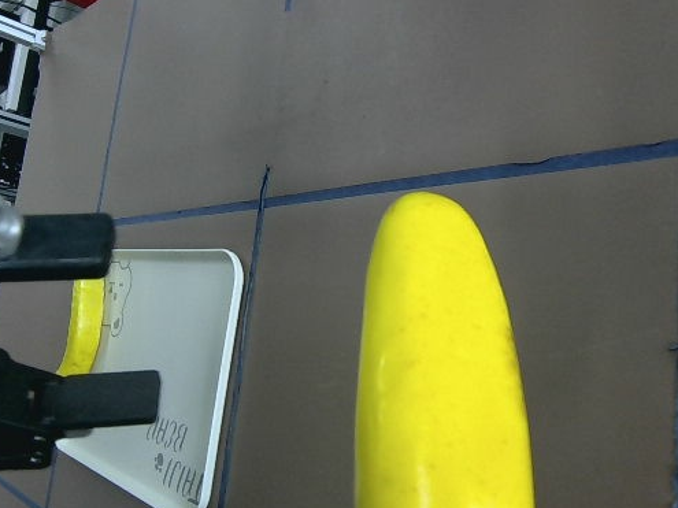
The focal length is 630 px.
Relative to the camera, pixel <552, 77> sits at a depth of 41.3cm.
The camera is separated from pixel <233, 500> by 58.5cm.
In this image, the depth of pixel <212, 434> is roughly 61.4cm.
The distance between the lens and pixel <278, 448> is 55.1cm.
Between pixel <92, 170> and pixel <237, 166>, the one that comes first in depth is pixel <237, 166>.
